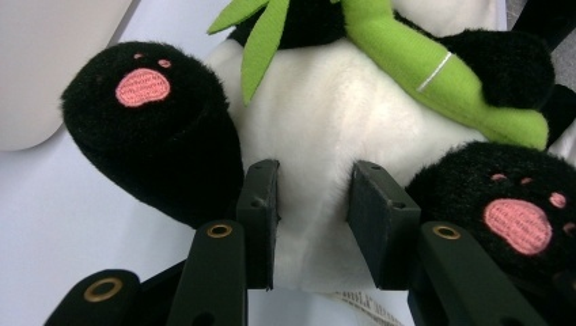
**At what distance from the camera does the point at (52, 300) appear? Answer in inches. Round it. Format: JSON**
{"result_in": 7}

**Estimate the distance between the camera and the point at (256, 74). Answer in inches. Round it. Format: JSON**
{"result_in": 4}

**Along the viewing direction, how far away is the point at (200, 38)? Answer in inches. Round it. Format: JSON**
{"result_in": 9}

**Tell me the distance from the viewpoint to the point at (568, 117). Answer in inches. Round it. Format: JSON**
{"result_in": 12}

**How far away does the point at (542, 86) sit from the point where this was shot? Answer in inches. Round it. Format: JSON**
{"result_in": 4}

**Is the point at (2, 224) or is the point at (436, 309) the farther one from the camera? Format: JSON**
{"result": "point at (2, 224)"}

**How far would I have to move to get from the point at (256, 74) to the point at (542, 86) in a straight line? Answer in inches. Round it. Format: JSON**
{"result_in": 4}

